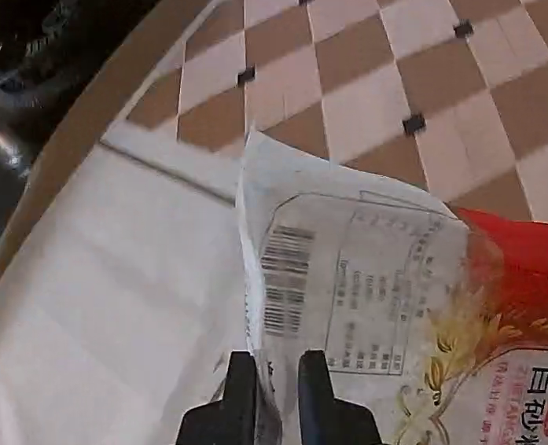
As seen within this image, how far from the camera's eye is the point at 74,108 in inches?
12.44

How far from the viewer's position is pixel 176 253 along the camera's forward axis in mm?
251

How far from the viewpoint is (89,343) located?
244 mm

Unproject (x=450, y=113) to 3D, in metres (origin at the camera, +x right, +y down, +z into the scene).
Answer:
(0.093, -0.057, 0.234)

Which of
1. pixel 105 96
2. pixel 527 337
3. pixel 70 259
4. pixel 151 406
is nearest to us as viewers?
pixel 527 337

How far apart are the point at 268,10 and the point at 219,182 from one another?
0.142 m

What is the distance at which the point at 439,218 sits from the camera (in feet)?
0.476

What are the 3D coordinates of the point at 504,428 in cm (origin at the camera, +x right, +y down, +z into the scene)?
(7.5, 6.6, 13.2)

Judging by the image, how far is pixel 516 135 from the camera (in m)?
0.217

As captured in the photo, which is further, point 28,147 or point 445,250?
point 28,147

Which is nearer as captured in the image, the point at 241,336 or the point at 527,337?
the point at 527,337

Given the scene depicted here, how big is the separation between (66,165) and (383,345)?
25.7 cm

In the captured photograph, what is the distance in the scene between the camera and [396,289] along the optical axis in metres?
0.139

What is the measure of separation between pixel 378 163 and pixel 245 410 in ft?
0.554

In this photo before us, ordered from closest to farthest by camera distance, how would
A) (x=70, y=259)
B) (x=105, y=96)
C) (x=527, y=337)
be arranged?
(x=527, y=337) < (x=70, y=259) < (x=105, y=96)

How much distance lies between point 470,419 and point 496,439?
0.039ft

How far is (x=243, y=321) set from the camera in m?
0.221

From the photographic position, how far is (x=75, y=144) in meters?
0.311

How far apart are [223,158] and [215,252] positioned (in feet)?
0.190

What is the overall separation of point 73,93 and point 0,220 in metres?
0.112

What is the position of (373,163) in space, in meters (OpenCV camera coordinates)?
(0.050, -0.030, 0.236)

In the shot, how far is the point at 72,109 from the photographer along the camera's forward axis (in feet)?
1.036
